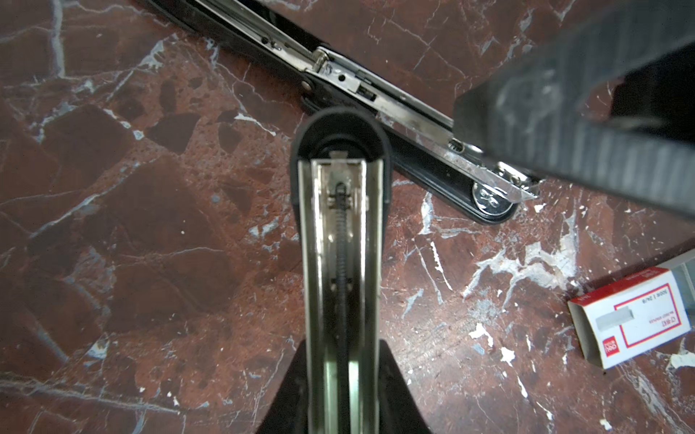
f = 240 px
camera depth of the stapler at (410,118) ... 13 cm.
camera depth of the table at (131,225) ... 15 cm.
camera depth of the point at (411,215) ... 16 cm.
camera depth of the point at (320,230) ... 6 cm.
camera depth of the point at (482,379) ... 16 cm.
